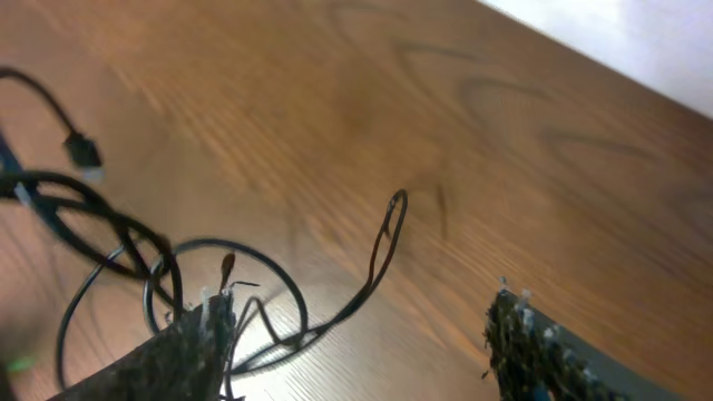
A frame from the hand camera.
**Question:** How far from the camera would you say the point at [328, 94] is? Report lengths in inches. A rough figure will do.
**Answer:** 18 inches

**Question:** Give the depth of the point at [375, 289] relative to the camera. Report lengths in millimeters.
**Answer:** 386 millimeters

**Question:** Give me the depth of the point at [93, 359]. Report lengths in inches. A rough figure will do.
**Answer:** 17 inches

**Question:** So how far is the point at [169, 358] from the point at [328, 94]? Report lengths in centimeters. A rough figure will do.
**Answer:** 41 centimeters

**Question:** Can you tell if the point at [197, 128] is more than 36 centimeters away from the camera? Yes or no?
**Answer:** yes

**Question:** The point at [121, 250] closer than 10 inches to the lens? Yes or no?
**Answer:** no

